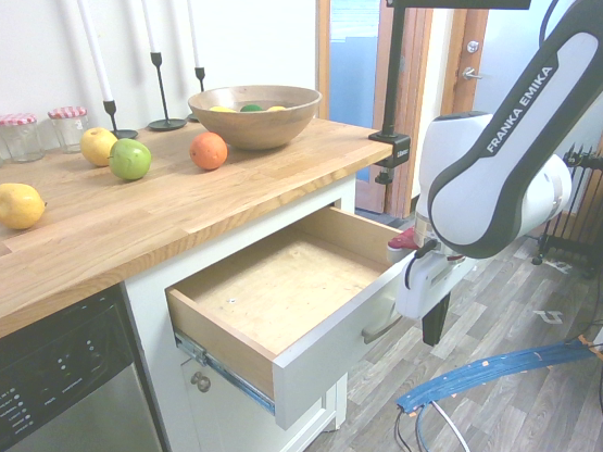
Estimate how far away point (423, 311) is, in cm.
56.1
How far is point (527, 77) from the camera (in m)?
0.365
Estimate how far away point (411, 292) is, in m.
0.542
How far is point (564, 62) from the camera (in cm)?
34.3
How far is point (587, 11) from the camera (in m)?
0.329
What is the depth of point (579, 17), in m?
0.332
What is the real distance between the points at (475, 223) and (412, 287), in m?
0.153
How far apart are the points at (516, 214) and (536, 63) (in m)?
0.131
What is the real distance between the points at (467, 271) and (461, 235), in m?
0.253
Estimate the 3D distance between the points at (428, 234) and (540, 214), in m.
0.147
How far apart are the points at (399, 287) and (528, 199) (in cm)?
20.1
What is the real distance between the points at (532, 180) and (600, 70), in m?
0.100
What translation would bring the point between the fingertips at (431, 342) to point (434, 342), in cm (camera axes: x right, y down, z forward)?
-0.1, -0.3, -1.4
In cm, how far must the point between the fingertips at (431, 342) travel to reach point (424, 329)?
3.1
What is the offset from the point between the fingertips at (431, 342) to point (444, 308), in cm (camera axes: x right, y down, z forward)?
1.2, -5.9, -2.7
